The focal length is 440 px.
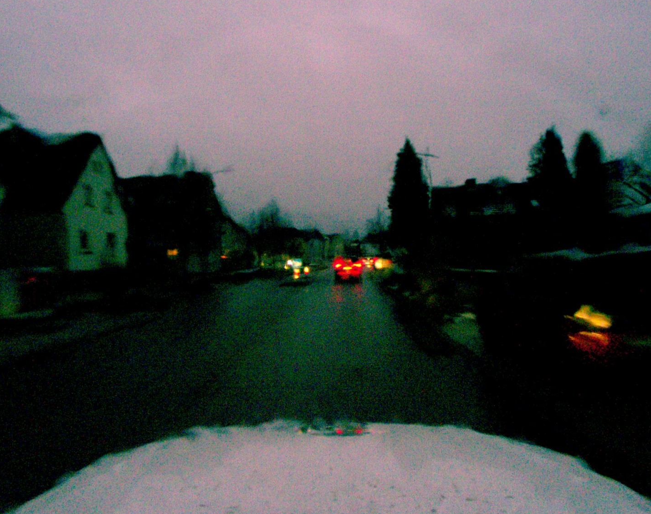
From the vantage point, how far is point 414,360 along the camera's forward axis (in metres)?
6.54

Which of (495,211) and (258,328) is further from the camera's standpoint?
(495,211)

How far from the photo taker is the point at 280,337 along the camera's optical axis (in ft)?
28.3

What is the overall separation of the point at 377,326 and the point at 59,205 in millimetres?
22500

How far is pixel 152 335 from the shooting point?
978 centimetres

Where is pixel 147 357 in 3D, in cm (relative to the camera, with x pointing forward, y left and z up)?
(744, 299, -167)

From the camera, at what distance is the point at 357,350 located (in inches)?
287

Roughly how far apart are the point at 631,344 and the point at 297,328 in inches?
255

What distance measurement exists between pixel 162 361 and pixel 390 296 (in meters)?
10.4

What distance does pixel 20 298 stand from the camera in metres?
12.2

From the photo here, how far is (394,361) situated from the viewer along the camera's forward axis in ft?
21.4

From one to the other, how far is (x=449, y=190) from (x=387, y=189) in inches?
302

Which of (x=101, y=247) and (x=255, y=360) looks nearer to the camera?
(x=255, y=360)

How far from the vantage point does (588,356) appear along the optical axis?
4.44 meters

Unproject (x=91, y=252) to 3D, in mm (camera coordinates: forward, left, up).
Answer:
(27636, 14643, 285)

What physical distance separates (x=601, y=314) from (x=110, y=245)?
103 feet

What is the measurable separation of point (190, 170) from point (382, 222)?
19.3m

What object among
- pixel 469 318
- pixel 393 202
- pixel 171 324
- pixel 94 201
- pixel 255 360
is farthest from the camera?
pixel 393 202

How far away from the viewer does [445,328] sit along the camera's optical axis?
8836mm

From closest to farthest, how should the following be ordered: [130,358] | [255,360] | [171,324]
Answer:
1. [255,360]
2. [130,358]
3. [171,324]

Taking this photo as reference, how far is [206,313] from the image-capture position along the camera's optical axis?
520 inches

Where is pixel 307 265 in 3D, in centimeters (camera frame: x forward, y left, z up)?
(3269, 130, -60)
